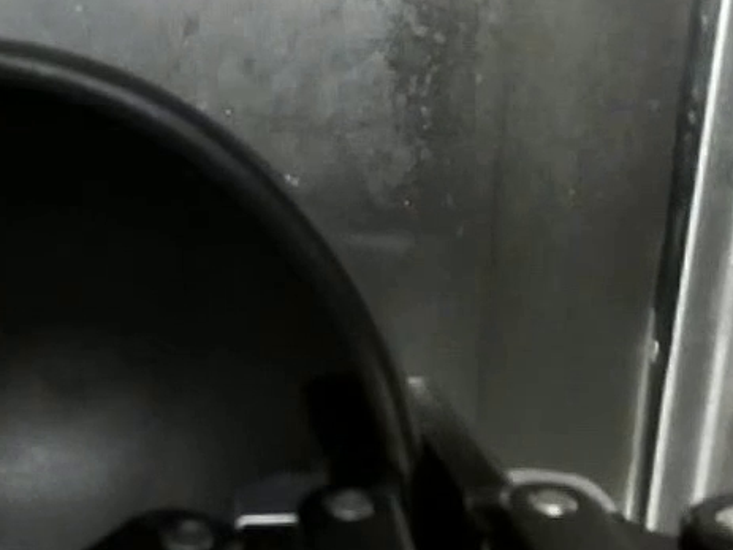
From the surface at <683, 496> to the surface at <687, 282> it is 4.9 centimetres.
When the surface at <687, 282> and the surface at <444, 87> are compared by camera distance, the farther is the surface at <444, 87>.
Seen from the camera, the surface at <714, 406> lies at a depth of 26.6 centimetres.
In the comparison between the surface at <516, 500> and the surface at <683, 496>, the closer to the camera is the surface at <516, 500>.
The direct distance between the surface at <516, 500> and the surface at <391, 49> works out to 21.5 centimetres.
